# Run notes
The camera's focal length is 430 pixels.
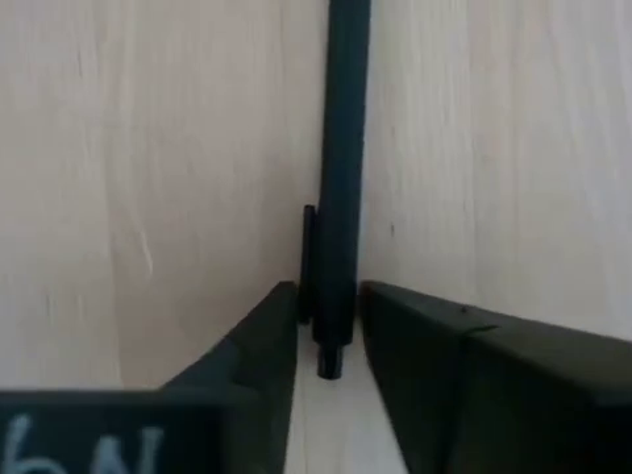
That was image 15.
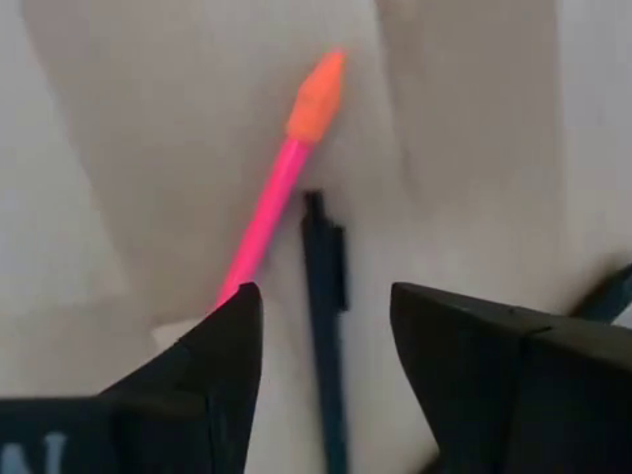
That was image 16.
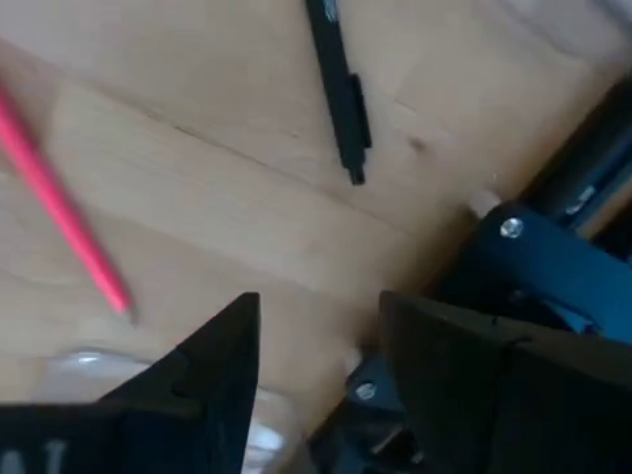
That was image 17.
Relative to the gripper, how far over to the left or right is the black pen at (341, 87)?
right: 0.8 cm

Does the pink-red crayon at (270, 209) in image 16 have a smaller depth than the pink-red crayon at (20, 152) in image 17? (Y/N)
Y

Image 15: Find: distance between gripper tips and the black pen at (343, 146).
4.0 cm

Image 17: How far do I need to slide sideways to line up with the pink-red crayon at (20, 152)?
left: 10.9 cm

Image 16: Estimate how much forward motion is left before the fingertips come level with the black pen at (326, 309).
2.6 cm

